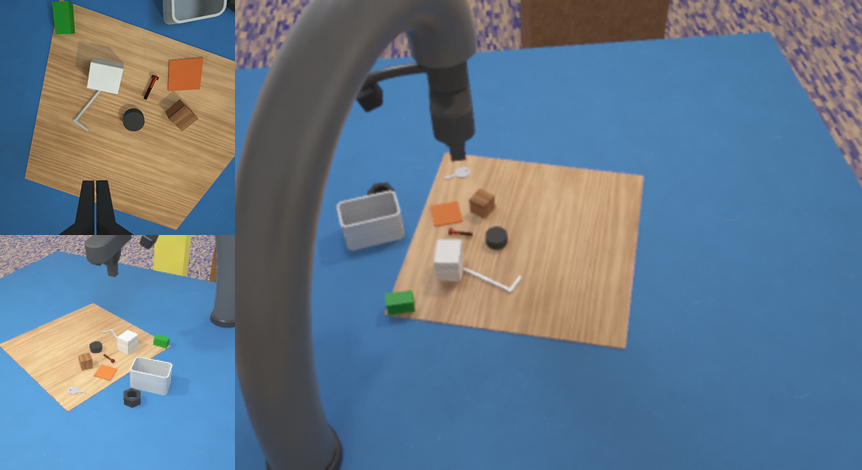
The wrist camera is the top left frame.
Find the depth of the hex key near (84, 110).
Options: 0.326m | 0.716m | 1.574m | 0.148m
0.326m
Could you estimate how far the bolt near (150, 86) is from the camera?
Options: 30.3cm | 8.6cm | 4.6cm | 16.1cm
30.3cm
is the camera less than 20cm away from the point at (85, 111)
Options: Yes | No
No
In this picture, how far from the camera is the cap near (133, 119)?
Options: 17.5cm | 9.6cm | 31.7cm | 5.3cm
31.7cm
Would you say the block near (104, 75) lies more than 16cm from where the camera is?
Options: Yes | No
Yes
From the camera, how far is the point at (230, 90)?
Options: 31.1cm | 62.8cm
31.1cm
